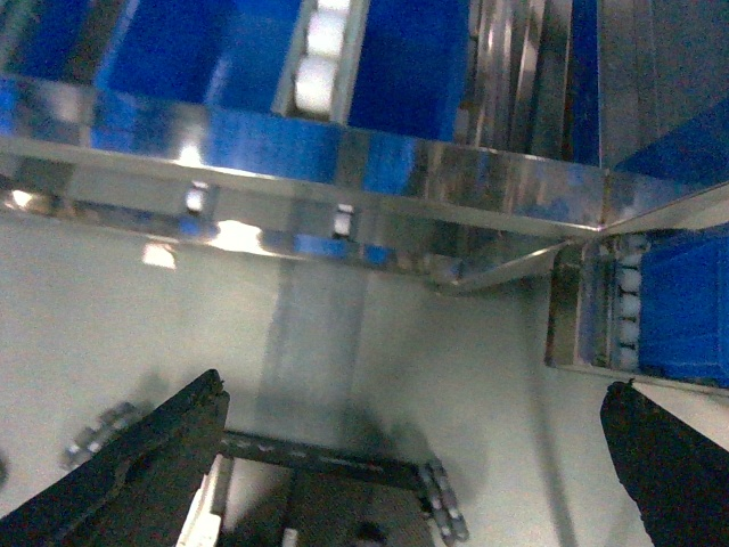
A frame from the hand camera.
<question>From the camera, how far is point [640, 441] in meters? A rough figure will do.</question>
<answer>0.08 m</answer>
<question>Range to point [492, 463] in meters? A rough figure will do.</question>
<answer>0.82 m</answer>
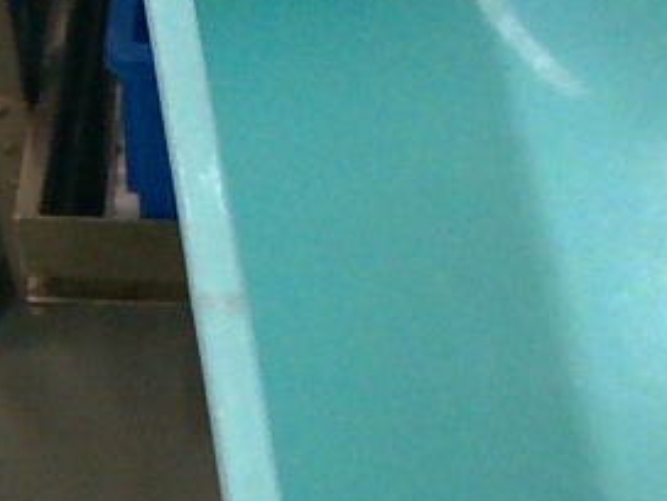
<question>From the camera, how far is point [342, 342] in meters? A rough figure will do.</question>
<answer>0.18 m</answer>
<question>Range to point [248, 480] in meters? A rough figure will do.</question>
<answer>0.08 m</answer>
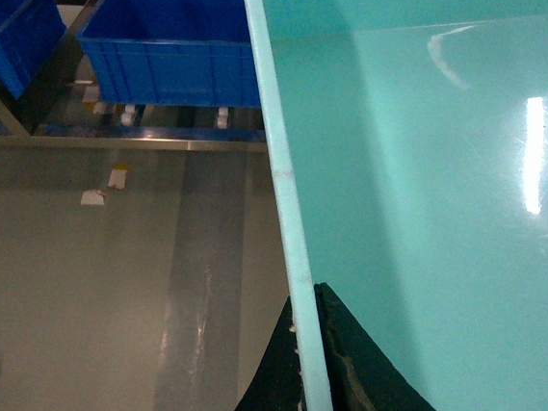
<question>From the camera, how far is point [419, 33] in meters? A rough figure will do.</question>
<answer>0.20 m</answer>
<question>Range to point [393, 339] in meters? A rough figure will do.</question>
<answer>0.16 m</answer>
